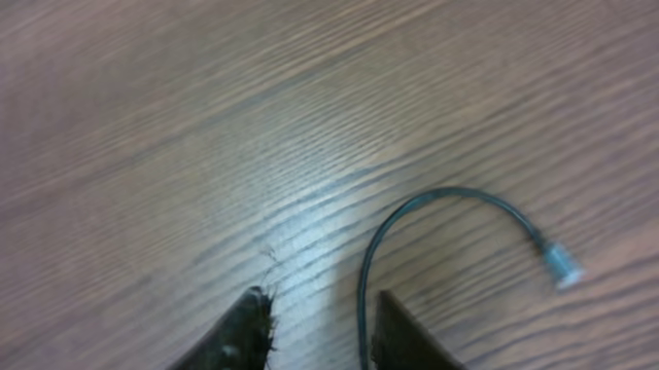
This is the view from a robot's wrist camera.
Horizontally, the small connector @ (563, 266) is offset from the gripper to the right.
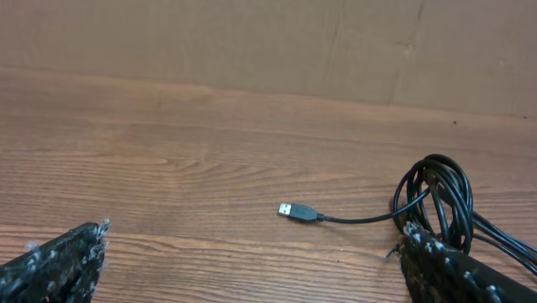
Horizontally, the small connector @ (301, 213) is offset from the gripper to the right.
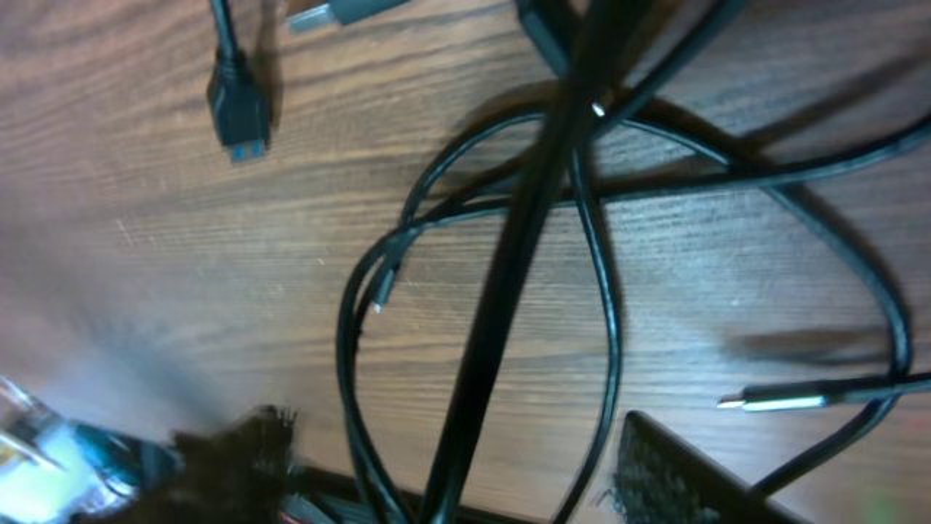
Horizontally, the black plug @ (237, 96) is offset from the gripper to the left.
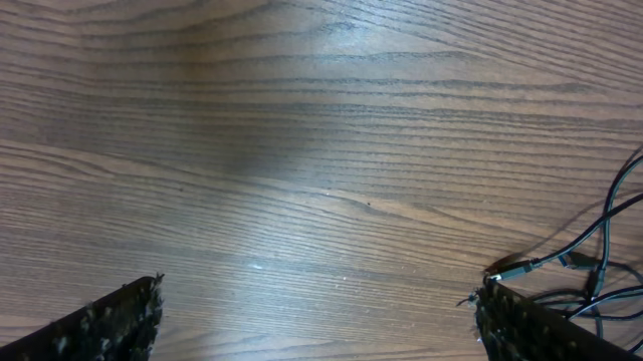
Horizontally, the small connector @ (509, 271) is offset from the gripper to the right.
